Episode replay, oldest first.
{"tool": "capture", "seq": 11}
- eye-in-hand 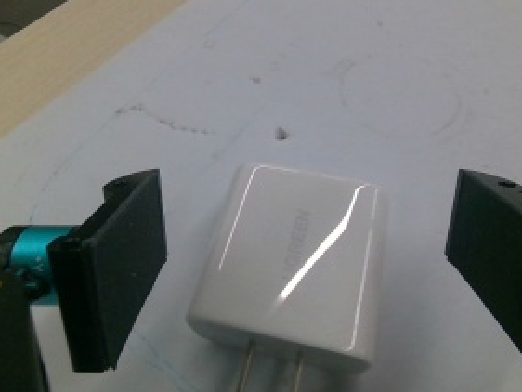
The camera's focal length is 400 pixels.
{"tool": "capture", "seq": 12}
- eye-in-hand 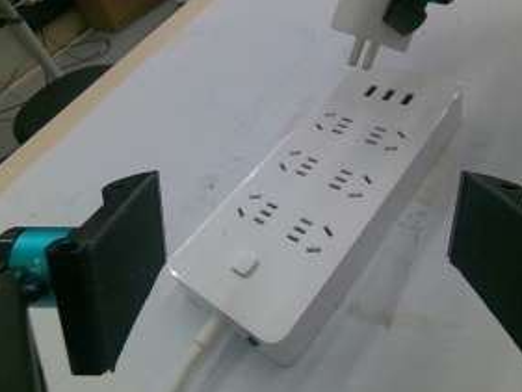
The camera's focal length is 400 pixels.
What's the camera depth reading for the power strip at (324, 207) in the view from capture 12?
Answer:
Estimated at 230 millimeters.
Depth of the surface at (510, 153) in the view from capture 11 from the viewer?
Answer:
Approximately 151 millimeters.
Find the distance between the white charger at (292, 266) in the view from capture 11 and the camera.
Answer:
Estimated at 103 millimeters.
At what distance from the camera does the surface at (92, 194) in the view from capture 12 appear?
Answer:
The camera is 345 millimeters from the surface at (92, 194) in the view from capture 12.
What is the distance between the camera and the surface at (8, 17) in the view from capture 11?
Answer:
1320 millimeters or so.
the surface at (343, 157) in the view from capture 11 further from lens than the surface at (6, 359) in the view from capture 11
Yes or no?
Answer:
Yes.
